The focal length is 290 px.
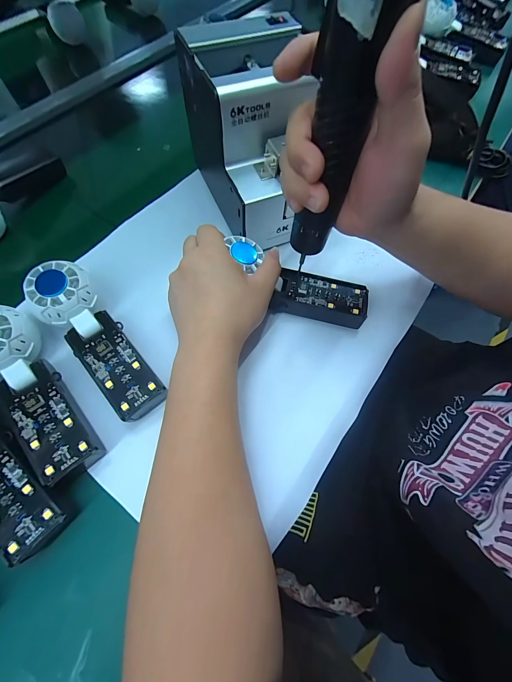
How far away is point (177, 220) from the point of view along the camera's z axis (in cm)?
38.5

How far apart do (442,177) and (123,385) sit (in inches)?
20.59

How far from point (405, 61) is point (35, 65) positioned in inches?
42.17

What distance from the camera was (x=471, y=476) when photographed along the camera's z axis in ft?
0.82

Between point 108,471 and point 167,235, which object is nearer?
point 108,471

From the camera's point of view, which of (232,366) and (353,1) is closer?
(353,1)

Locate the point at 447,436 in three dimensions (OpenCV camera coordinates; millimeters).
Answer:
(194, 96, 295)

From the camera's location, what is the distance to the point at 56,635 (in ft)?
0.70

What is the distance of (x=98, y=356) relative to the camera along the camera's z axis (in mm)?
266

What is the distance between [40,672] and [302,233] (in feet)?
1.24

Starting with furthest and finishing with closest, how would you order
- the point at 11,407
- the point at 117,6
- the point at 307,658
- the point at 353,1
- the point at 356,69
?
the point at 117,6 → the point at 307,658 → the point at 11,407 → the point at 356,69 → the point at 353,1

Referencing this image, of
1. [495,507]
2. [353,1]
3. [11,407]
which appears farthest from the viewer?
[11,407]

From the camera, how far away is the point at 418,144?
0.16 metres

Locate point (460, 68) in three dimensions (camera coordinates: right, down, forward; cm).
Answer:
(34.8, -46.7, 48.5)

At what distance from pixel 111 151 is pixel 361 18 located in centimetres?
135.8

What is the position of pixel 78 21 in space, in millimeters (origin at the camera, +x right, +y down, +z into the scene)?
(-384, -692, 607)

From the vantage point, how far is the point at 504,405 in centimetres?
28.0

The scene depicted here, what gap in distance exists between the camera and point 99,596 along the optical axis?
0.22 m

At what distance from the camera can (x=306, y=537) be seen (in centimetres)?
35.5

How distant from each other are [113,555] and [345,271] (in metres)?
0.36

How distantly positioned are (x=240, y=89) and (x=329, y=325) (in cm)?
23.1

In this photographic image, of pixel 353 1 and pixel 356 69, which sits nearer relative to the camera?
pixel 353 1

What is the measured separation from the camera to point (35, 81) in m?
0.78
